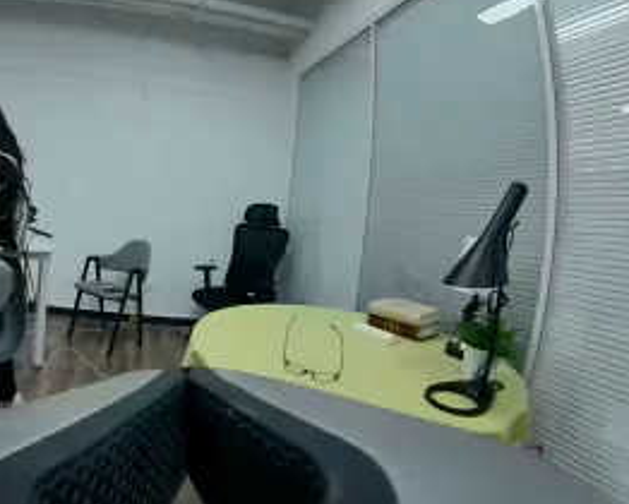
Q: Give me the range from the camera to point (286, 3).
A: Roughly 293.9 centimeters
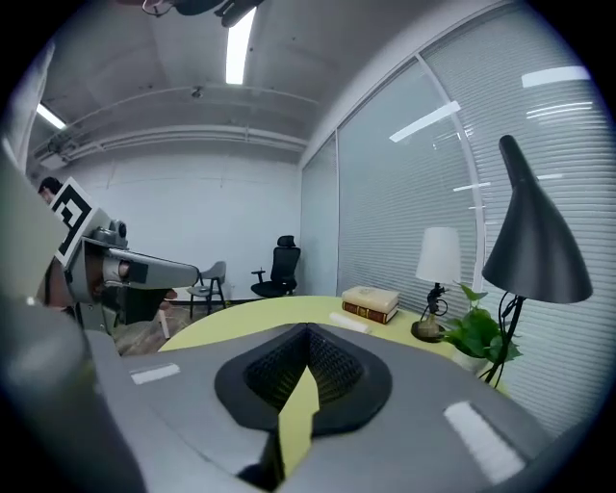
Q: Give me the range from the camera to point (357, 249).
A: Roughly 114.6 centimeters
